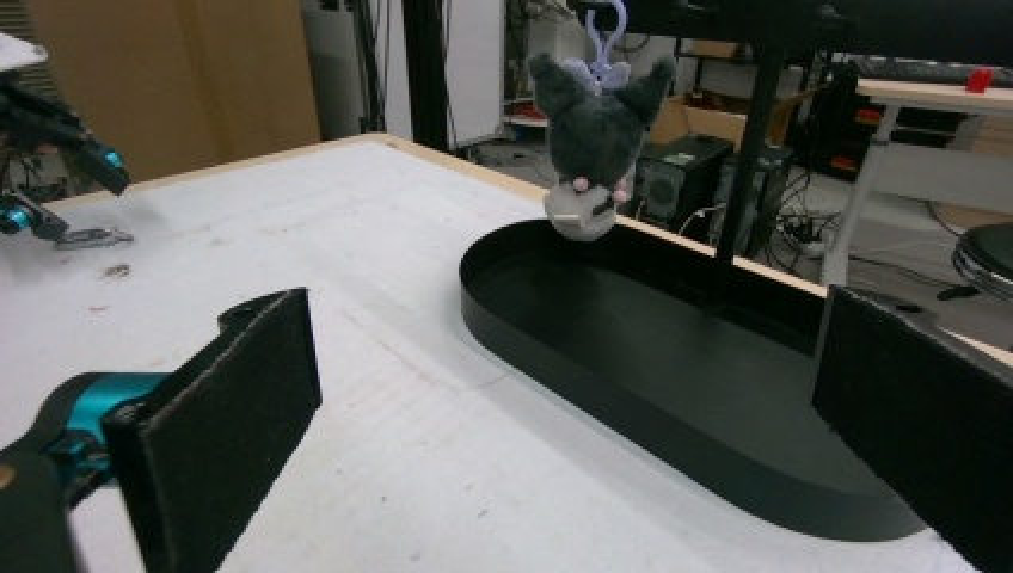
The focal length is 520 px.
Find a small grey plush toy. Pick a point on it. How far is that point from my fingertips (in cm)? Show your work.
Where the fingertips would meet: pixel (547, 316), depth ≈ 11.2 cm
Small grey plush toy: pixel (600, 113), depth ≈ 32.5 cm
Ahead = object depth - fingertip depth = 32.5 - 11.2 = 21.3 cm
Right of the fingertips ≈ 5.0 cm
Down from the fingertips ≈ -11.5 cm
Total distance = √(ahead² + right² + down²) = √(21.3² + 5.0² + (-11.5)²) = 24.7 cm
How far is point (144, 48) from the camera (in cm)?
162.5
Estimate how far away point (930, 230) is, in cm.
199.3
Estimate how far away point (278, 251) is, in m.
0.427
